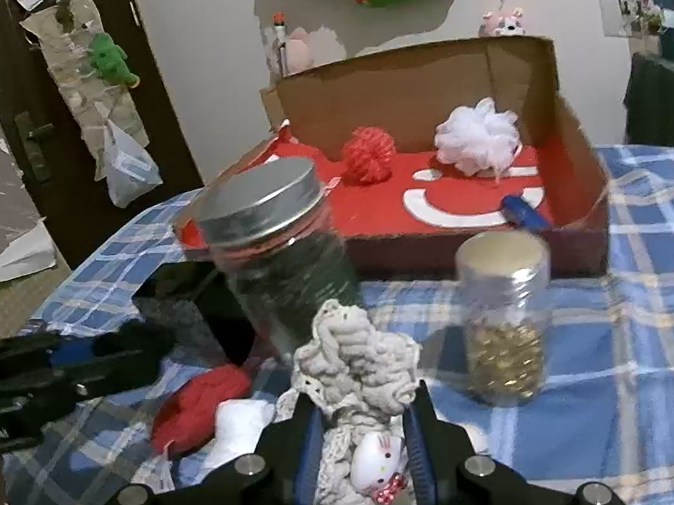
the red knitted ball how wide
about 5.7 cm

